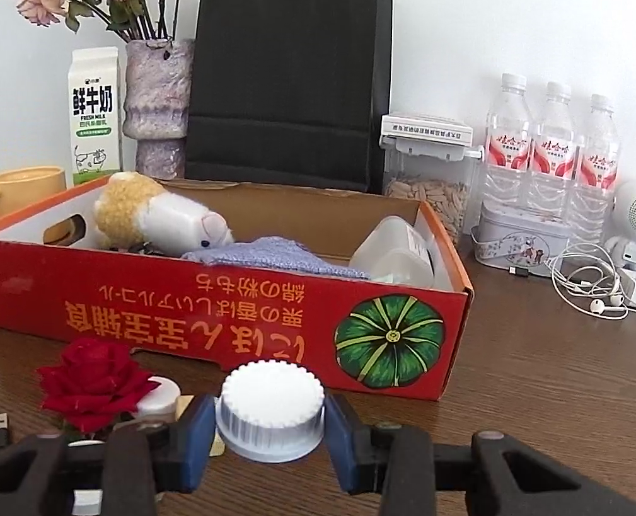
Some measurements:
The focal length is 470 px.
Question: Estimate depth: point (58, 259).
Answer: It's 25.1 centimeters away.

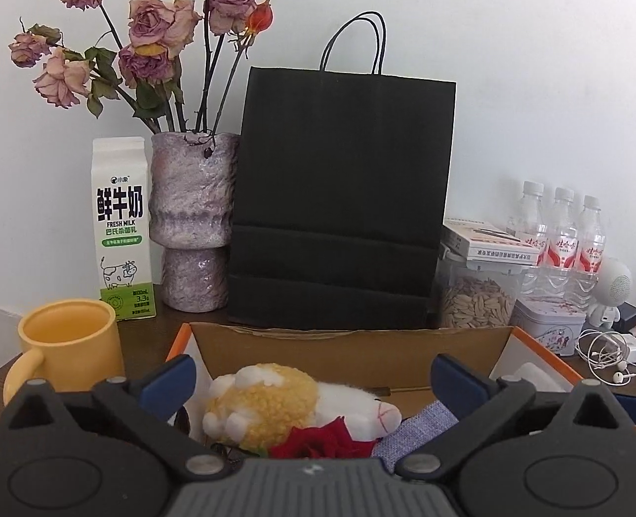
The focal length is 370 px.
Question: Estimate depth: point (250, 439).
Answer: It's 19.1 centimeters away.

